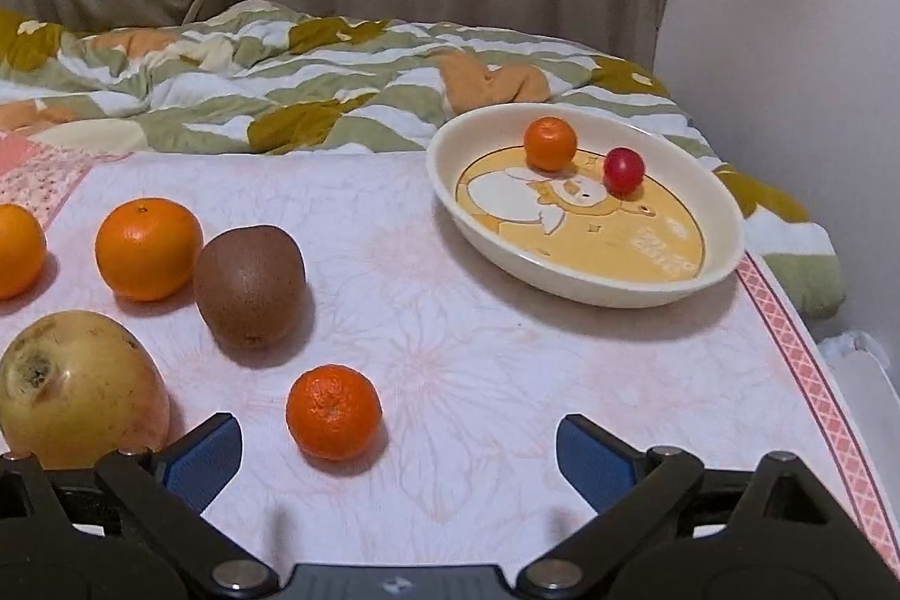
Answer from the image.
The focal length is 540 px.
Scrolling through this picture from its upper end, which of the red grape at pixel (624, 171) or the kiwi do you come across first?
the red grape
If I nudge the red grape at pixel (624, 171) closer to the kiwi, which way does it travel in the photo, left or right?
left
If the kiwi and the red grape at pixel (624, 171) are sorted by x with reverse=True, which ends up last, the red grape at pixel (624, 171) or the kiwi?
the kiwi
